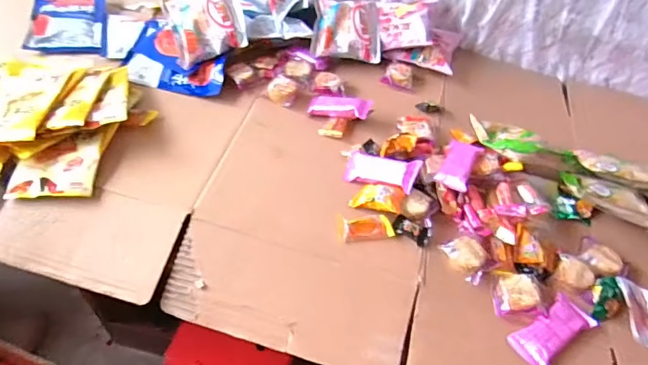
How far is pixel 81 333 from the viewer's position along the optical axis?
34.48 inches

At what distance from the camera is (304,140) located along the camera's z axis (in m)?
0.627

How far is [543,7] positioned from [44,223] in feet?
2.690

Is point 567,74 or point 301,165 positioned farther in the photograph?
point 567,74

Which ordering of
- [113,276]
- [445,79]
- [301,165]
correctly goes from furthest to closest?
1. [445,79]
2. [301,165]
3. [113,276]

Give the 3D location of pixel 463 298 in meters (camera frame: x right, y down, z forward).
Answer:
(0.159, 0.132, 0.514)

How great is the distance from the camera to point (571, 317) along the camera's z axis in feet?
1.663

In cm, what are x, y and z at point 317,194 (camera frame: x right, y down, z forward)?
(-0.9, 1.6, 57.3)

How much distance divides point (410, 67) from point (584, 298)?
0.428 metres

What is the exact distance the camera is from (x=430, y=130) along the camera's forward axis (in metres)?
0.651

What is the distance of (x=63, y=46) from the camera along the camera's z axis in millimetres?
695

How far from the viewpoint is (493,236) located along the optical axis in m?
0.569

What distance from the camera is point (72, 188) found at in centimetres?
53.0

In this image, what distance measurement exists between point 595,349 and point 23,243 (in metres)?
0.669

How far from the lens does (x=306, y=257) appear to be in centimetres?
51.9

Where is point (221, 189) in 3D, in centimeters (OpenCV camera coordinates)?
(-12.9, 0.9, 55.1)

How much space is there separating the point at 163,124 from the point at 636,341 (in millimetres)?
638

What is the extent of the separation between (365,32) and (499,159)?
0.304 m

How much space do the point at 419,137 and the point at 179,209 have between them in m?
0.342

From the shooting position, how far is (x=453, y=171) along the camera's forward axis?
579 mm

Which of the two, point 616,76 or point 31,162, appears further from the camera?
point 616,76

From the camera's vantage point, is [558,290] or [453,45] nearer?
[558,290]

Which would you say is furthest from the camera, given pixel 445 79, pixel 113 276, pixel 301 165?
pixel 445 79
